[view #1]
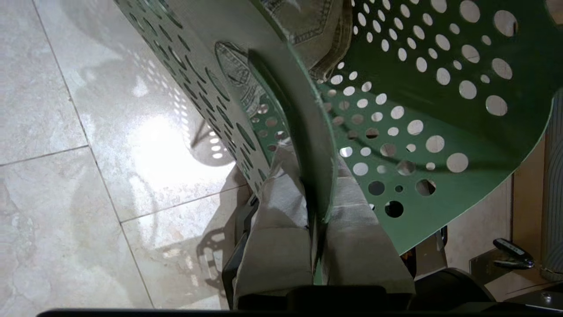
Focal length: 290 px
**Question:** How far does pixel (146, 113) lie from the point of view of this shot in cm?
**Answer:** Estimated at 70.3 cm.

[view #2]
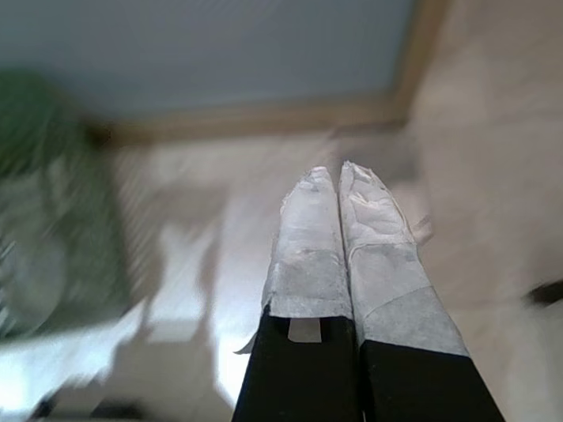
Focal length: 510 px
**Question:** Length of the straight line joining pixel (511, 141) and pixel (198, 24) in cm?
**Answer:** About 59.1 cm apart.

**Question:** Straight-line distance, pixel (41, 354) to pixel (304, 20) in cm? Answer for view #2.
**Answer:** They're about 71.3 cm apart.

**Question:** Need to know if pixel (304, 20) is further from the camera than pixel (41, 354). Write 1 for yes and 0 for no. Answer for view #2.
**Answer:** 0

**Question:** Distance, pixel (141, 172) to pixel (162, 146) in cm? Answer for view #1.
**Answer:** The distance is about 8.2 cm.

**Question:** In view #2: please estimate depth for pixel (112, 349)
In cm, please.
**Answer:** Maybe 88.3 cm.

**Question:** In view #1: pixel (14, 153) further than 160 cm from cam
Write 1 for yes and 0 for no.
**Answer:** 0

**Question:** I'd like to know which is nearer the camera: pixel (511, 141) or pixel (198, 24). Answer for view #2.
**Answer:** That's pixel (198, 24).

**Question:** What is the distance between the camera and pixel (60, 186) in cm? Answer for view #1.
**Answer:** Approximately 66.9 cm.

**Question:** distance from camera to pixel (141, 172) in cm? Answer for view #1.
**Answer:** About 71.5 cm.

